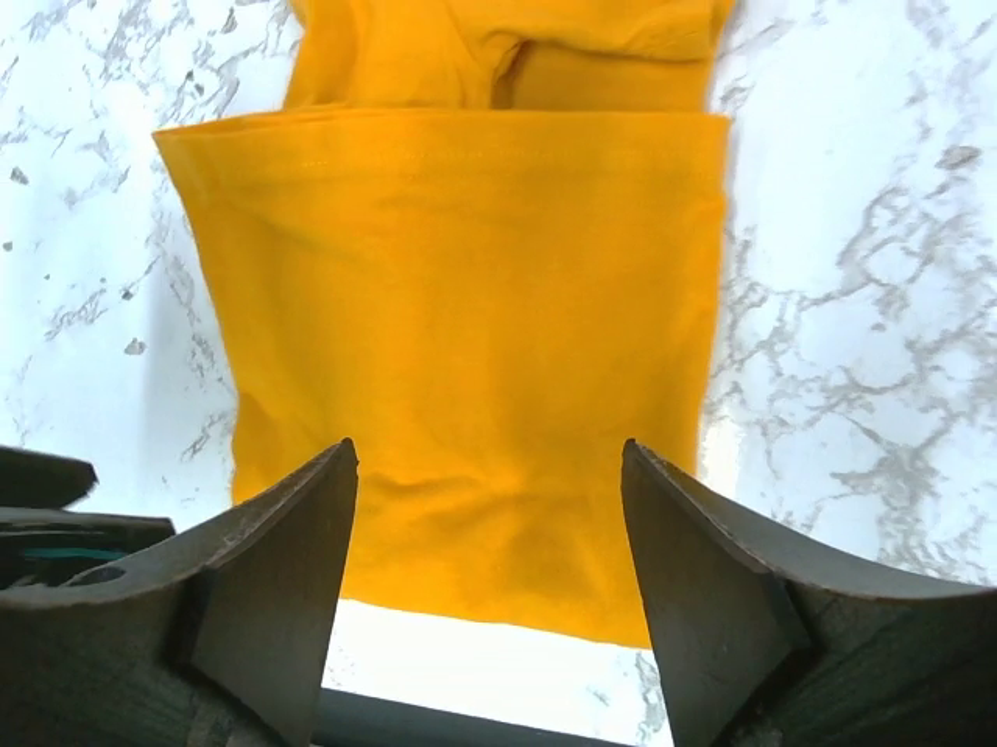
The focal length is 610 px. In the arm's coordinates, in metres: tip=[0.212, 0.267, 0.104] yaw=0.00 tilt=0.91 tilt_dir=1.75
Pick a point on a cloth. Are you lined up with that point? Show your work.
Cloth: at (458, 249)
Going straight down, the gripper lands at: (534, 437)
Gap right in the picture: about -0.023 m
Gap up in the picture: about 0.065 m
Picture right, in the arm's axes = (cos(yaw), sin(yaw)) = (cos(0.00), sin(0.00)) = (1.000, 0.000)
Picture up, in the arm's axes = (-sin(yaw), cos(yaw)) = (0.000, 1.000)
Move = gap right * picture right + gap up * picture up = -0.023 * (1.000, 0.000) + 0.065 * (0.000, 1.000) = (-0.023, 0.065) m
Target = tip + move = (0.212, 0.267) + (-0.023, 0.065) = (0.189, 0.332) m
Length of the move = sqrt((-0.023)^2 + 0.065^2) = 0.069 m
Lined up (within 0.02 m)? 0.069 >= 0.02, so no
